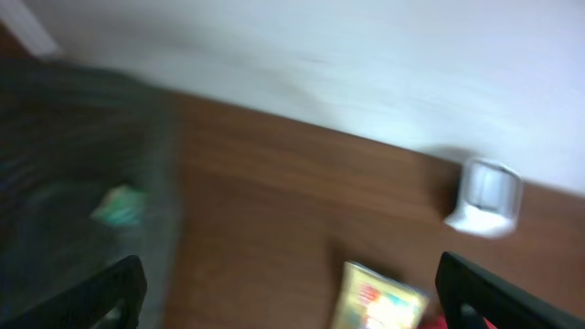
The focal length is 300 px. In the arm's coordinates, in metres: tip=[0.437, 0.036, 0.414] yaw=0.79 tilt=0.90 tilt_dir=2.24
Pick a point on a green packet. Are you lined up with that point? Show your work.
Green packet: at (380, 304)
Where the gripper would land, going straight down: (252, 295)
Gap right in the image ≈ 0.194 m
Gap up in the image ≈ -0.013 m
Image right, in the arm's axes = (cos(yaw), sin(yaw)) = (cos(0.79), sin(0.79)) = (0.704, 0.710)
Image up, in the arm's axes = (-sin(yaw), cos(yaw)) = (-0.710, 0.704)
Move = gap right · image right + gap up · image up = 0.194 · (0.704, 0.710) + (-0.013) · (-0.710, 0.704) = (0.146, 0.129) m
Target = tip + move = (0.437, 0.036) + (0.146, 0.129) = (0.583, 0.165) m
Length of the move = √(0.146² + 0.129²) = 0.195 m
Lined up (within 0.02 m)? 0.195 ≥ 0.02, so no
